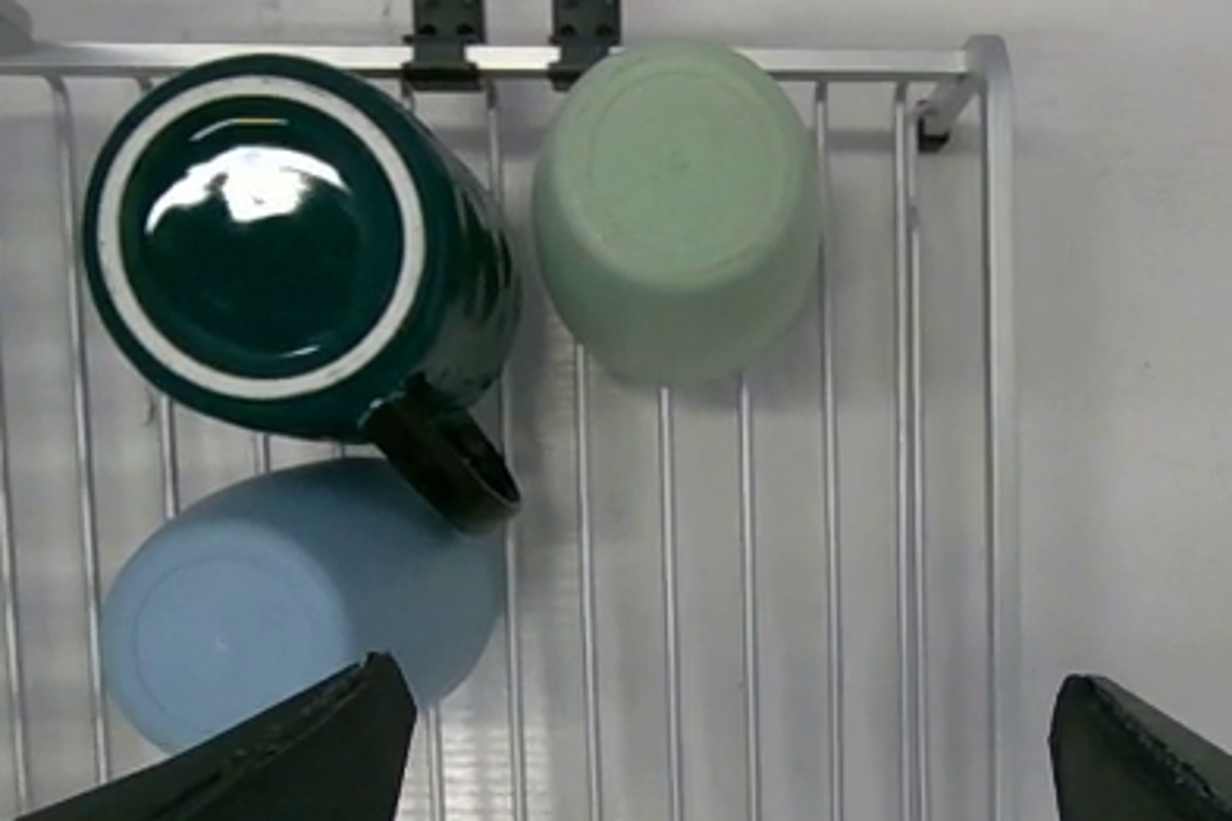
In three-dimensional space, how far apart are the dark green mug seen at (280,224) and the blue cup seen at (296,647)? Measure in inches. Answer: I'd say 3.6 in.
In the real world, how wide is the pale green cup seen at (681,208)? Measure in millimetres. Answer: Approximately 61 mm.
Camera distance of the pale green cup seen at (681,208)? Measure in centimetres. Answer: 25.0 cm.
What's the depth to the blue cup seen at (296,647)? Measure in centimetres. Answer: Maybe 24.9 cm.
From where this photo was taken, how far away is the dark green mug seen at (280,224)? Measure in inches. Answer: It's 10.4 in away.
